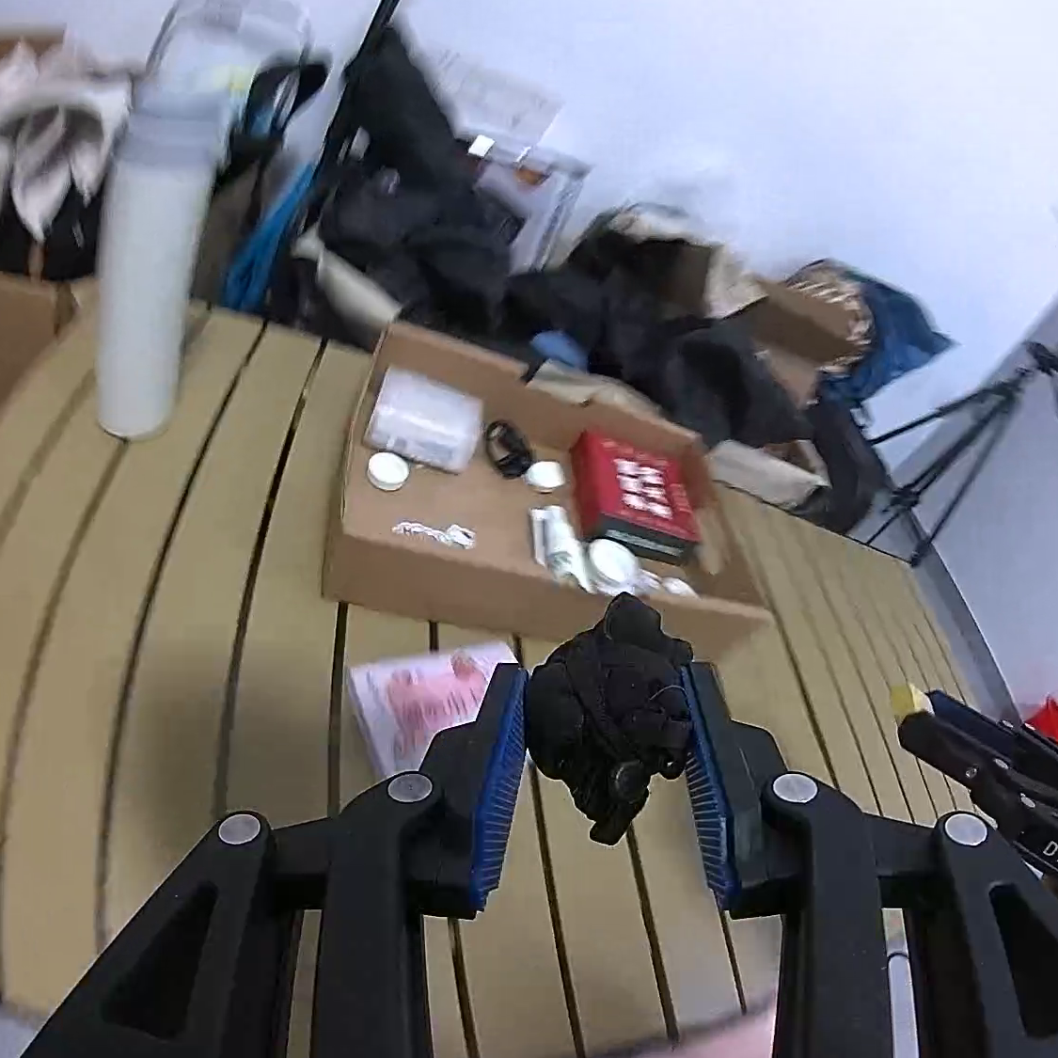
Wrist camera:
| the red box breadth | 11.3 cm |
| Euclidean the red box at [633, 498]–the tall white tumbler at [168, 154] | 42.0 cm |
